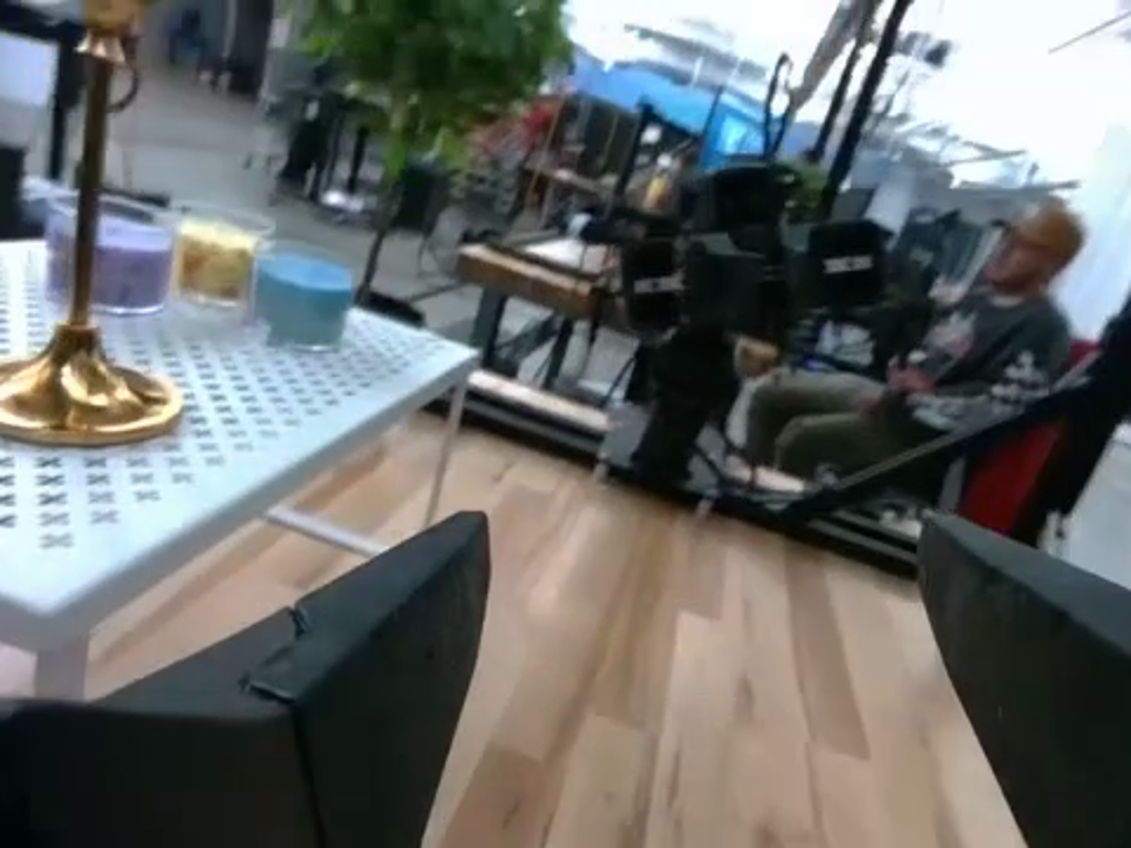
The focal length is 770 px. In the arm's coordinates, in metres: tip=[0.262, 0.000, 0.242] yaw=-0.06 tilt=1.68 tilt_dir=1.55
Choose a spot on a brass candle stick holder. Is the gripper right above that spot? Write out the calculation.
Brass candle stick holder: at (50, 399)
Going straight down, the gripper lands: below the picture
Gap right in the picture: about -0.196 m
Gap up in the picture: about 0.146 m
Picture right, in the arm's axes = (cos(yaw), sin(yaw)) = (cos(-0.06), sin(-0.06)) = (0.998, -0.060)
Picture up, in the arm's axes = (-sin(yaw), cos(yaw)) = (0.060, 0.998)
Move = gap right * picture right + gap up * picture up = -0.196 * (0.998, -0.060) + 0.146 * (0.060, 0.998) = (-0.187, 0.157) m
Goal = tip + move = (0.262, 0.000) + (-0.187, 0.157) = (0.075, 0.157) m
Distance to move = sqrt((-0.187)^2 + 0.157^2) = 0.244 m
Lined up (within 0.02 m)? 0.244 >= 0.02, so no
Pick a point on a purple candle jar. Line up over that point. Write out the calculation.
Purple candle jar: at (133, 239)
Going straight down, the gripper lands: below the picture
Gap right in the picture: about -0.262 m
Gap up in the picture: about 0.278 m
Picture right, in the arm's axes = (cos(yaw), sin(yaw)) = (cos(-0.06), sin(-0.06)) = (0.998, -0.060)
Picture up, in the arm's axes = (-sin(yaw), cos(yaw)) = (0.060, 0.998)
Move = gap right * picture right + gap up * picture up = -0.262 * (0.998, -0.060) + 0.278 * (0.060, 0.998) = (-0.245, 0.293) m
Goal = tip + move = (0.262, 0.000) + (-0.245, 0.293) = (0.017, 0.293) m
Distance to move = sqrt((-0.245)^2 + 0.293^2) = 0.382 m
Lined up before the move (within 0.02 m)? 0.382 >= 0.02, so no
